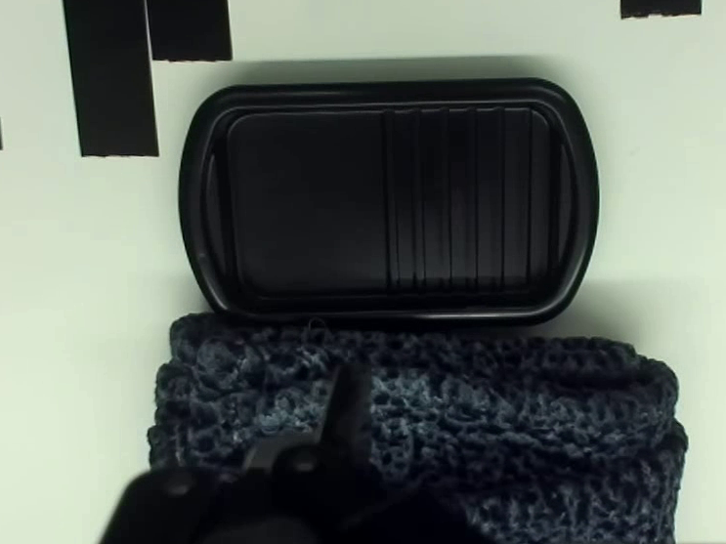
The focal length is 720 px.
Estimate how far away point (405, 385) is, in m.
0.417
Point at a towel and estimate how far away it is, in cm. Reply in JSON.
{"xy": [516, 432], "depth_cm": 41.3}
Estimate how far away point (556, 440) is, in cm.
40.8
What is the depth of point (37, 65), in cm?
45.8
